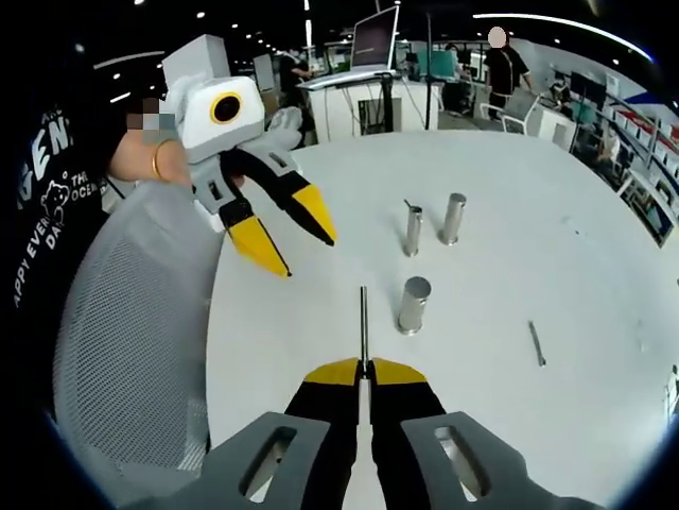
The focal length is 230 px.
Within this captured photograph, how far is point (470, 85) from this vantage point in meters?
2.71

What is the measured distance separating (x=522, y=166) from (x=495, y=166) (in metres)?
0.10

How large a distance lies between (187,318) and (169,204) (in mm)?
175

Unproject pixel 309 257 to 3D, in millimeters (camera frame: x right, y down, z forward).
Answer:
(-54, -2, 274)

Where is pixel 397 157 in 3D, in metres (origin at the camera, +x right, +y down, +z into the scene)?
(0.093, -0.214, 0.437)

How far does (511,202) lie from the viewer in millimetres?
317

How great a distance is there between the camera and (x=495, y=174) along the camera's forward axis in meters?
0.38

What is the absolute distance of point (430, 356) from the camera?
0.598ft

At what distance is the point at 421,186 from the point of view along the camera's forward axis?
0.36 m

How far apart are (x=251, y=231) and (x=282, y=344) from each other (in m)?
0.12

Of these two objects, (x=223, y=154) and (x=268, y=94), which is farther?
(x=268, y=94)

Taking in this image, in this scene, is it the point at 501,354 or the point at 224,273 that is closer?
the point at 501,354

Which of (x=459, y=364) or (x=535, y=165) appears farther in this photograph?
(x=535, y=165)

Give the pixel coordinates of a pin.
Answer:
(363, 324)

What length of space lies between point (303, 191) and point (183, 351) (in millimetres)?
258

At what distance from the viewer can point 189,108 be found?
0.340ft

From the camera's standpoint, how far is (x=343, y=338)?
0.20 m

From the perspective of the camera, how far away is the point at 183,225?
10.72 inches
